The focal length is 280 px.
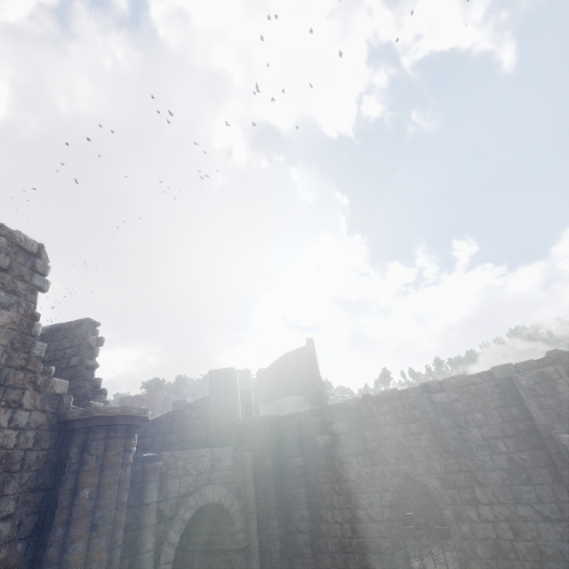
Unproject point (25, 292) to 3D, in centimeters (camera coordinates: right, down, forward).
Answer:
(-660, 22, 724)

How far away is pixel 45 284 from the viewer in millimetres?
7793

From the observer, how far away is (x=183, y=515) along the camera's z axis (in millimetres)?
8562

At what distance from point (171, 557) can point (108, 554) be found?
7.04 ft

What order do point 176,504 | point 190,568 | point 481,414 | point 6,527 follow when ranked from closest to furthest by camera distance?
1. point 6,527
2. point 176,504
3. point 481,414
4. point 190,568

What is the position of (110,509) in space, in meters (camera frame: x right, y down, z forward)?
(-4.13, 5.36, 6.76)

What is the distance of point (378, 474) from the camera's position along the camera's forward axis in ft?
34.4

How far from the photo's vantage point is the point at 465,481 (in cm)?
909

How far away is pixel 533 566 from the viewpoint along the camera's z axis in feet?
25.3

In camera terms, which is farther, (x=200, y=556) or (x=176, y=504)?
(x=200, y=556)

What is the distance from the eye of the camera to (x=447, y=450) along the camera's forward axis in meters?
9.68

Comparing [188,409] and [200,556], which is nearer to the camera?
[200,556]

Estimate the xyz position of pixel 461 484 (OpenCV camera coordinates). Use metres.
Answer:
(5.68, 6.40, 9.12)

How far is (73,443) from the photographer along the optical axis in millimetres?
7141

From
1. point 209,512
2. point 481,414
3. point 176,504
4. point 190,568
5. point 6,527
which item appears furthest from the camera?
point 190,568

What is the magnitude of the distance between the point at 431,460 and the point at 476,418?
209 cm

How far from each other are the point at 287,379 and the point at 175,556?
1412 inches

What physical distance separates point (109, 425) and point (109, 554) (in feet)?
8.96

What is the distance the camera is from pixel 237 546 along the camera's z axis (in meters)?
9.70

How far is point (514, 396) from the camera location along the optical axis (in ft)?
30.1

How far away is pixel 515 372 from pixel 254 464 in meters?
10.3

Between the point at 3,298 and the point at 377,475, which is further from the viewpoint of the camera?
the point at 377,475

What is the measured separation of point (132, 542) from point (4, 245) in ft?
26.6
